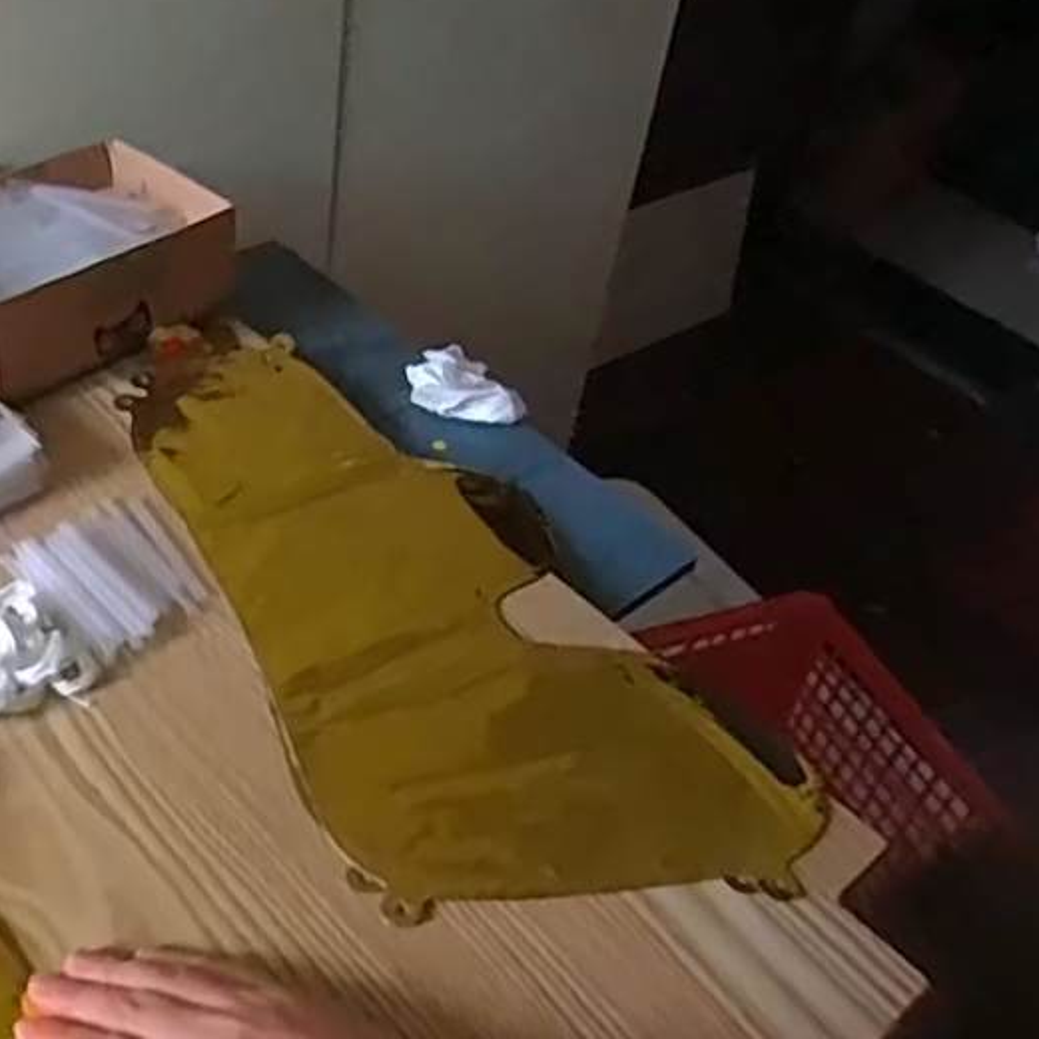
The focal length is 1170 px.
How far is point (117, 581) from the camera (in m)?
0.569
